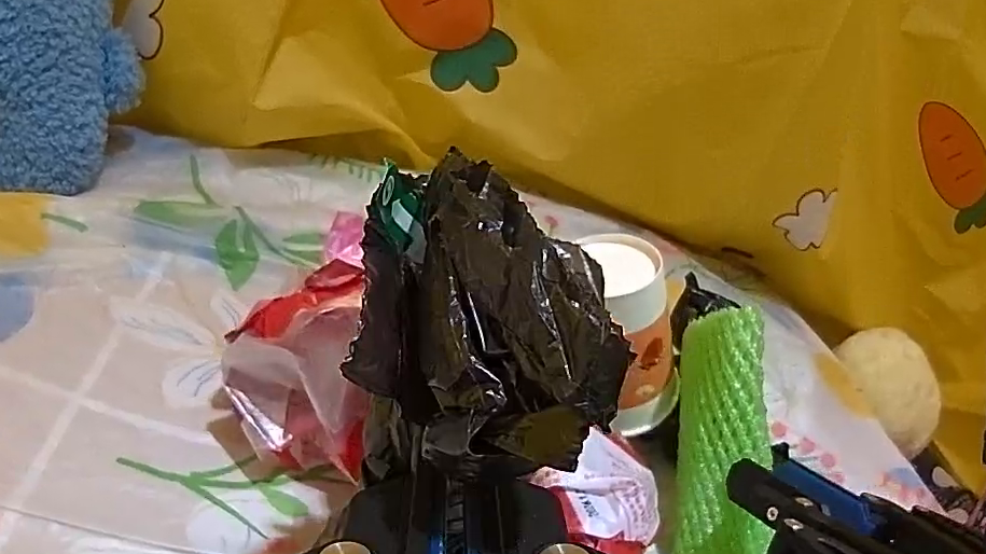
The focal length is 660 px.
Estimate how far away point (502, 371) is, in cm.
8.8
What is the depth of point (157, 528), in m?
0.20
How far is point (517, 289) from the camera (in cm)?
9.0
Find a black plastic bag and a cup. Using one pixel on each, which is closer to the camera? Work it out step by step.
Black plastic bag: pixel (490, 356), depth ~ 8.8 cm
Cup: pixel (634, 273), depth ~ 29.1 cm
Comparison: 8.8 < 29.1
Closer: black plastic bag
